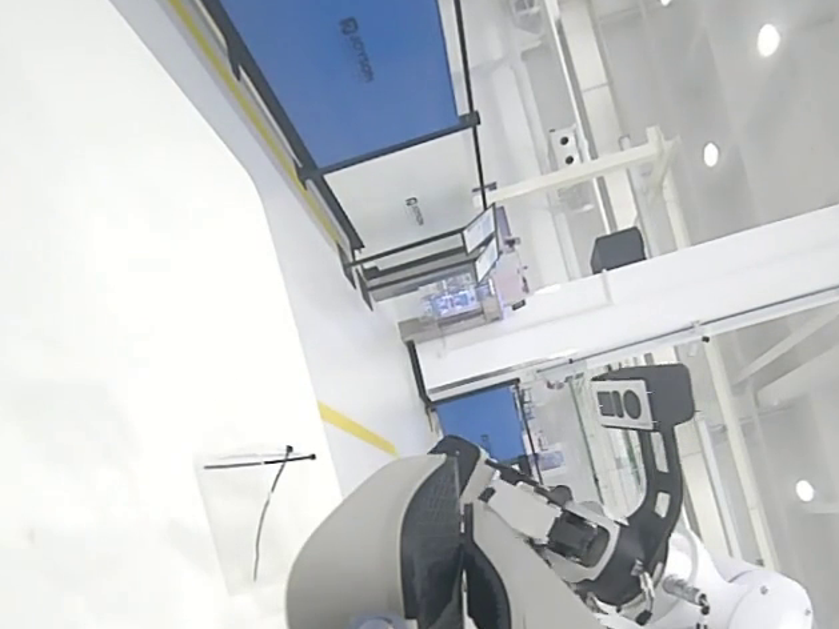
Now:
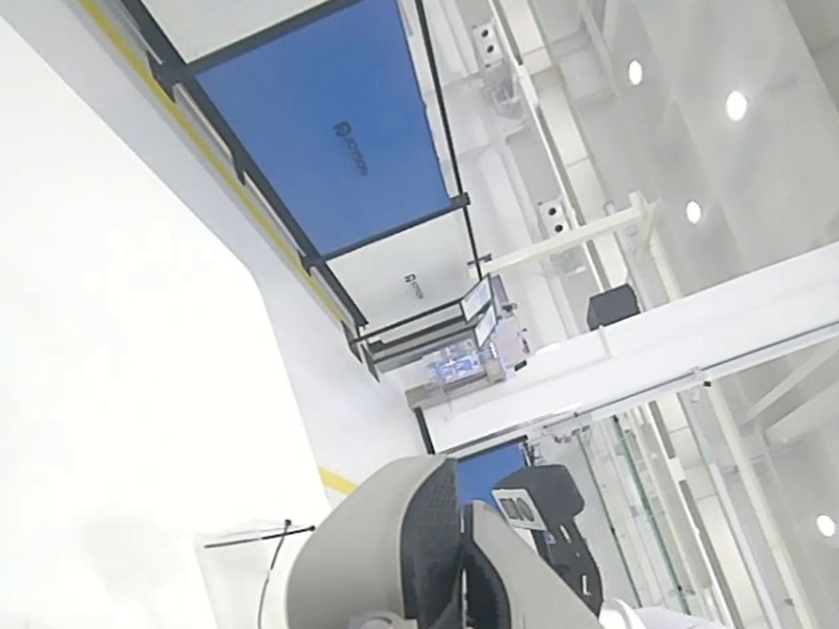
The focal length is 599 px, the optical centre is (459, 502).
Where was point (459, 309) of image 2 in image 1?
[460, 240]
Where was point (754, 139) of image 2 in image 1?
[782, 79]
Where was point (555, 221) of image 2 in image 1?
[566, 152]
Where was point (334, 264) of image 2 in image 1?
[332, 179]
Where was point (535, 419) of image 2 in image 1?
[529, 362]
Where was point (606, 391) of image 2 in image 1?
[603, 338]
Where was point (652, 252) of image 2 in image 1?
[664, 194]
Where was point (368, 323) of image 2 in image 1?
[364, 246]
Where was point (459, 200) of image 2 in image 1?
[469, 119]
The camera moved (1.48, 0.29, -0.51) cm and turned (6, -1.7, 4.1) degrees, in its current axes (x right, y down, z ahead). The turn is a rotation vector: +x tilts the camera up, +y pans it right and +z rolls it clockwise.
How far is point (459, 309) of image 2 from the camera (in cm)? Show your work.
Same point in image 1: (460, 240)
Lens distortion: small
With the camera's turn undone = (460, 240) rotated by (-6, 1.7, -4.1) degrees = (462, 312)
Disparity in x = 462 - 459 = 3 px, too small to triangulate
Depth ≈ 396.2 cm
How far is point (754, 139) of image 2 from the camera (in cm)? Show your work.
Same point in image 1: (782, 79)
Lens distortion: small
With the camera's turn undone = (782, 79) rotated by (-6, 1.7, -4.1) degrees = (755, 141)
Disparity in y = 141 - 139 = 2 px, too small to triangulate
Depth ≈ 396.0 cm
